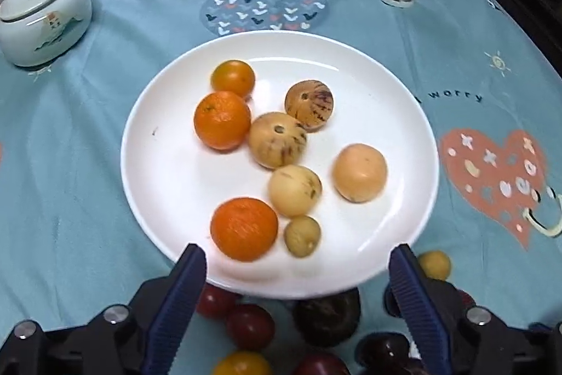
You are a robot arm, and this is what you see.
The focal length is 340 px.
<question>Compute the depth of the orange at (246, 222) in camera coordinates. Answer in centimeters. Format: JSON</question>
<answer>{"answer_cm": 20.7}</answer>
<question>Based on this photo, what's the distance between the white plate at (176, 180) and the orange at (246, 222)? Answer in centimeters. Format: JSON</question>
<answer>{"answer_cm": 8.3}</answer>
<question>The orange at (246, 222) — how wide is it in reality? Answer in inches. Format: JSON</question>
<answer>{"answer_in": 1.7}</answer>
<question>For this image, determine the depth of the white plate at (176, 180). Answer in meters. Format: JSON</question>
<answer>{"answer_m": 0.254}</answer>
